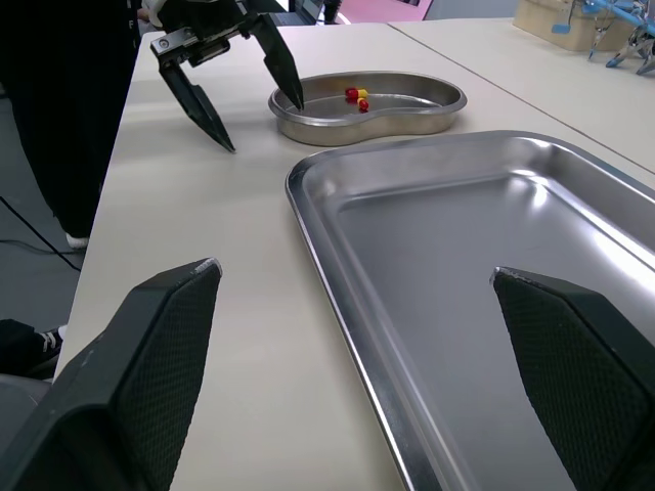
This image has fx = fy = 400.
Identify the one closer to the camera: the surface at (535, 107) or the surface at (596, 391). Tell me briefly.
Going with the surface at (596, 391).

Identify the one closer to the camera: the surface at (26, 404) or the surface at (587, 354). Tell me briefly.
Going with the surface at (587, 354).

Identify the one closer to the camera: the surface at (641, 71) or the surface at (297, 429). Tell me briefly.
Going with the surface at (297, 429).

